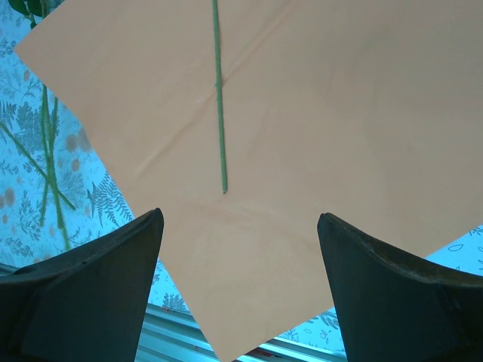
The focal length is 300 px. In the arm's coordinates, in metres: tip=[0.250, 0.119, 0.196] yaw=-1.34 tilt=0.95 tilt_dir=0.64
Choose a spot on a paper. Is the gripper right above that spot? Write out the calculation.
Paper: at (324, 113)
Spot straight below the gripper: (326, 194)
Error right in the image ≈ -0.002 m
Error up in the image ≈ 0.084 m
Image right, in the arm's axes = (cos(yaw), sin(yaw)) = (cos(-1.34), sin(-1.34)) = (0.229, -0.973)
Image up, in the arm's axes = (-sin(yaw), cos(yaw)) = (0.973, 0.229)
Move = error right × image right + error up × image up = -0.002 × (0.229, -0.973) + 0.084 × (0.973, 0.229) = (0.081, 0.021) m
Goal = tip + move = (0.250, 0.119) + (0.081, 0.021) = (0.331, 0.140) m
Distance to move = √(0.081² + 0.021²) = 0.084 m
Lined up (within 0.02 m)? 0.084 ≥ 0.02, so no
